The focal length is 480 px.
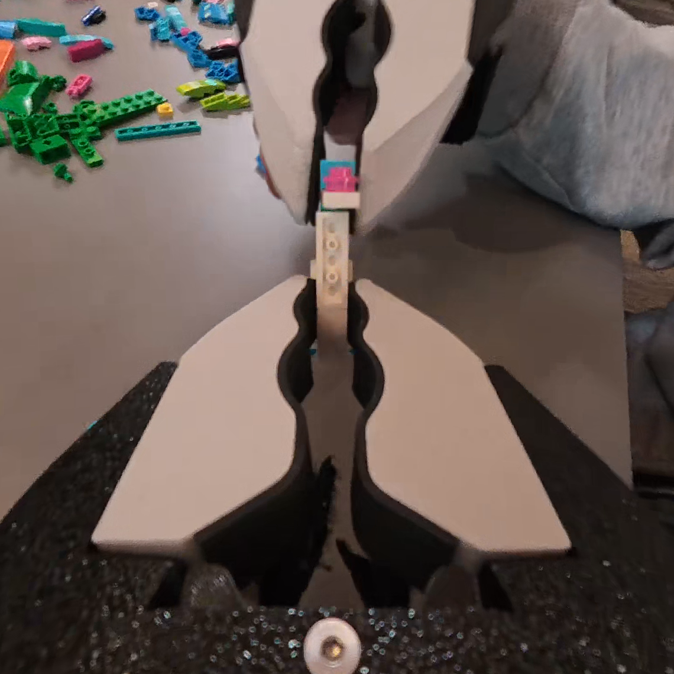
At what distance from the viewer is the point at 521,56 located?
0.23 metres

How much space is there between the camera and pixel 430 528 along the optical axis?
0.07 meters

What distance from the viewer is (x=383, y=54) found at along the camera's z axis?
5.56 inches

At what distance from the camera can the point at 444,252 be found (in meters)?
0.25

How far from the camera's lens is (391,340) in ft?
0.33

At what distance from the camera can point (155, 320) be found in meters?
0.20

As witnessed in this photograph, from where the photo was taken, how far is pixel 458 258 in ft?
0.81

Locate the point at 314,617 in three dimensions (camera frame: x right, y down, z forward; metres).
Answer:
(-0.003, 0.031, 0.053)

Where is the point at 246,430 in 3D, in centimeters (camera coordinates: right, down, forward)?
(-1.5, 1.6, 8.0)

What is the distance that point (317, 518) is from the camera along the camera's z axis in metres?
0.16

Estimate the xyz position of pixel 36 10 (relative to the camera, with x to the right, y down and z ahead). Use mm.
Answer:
(-226, -246, 344)

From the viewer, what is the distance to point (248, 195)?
0.837ft
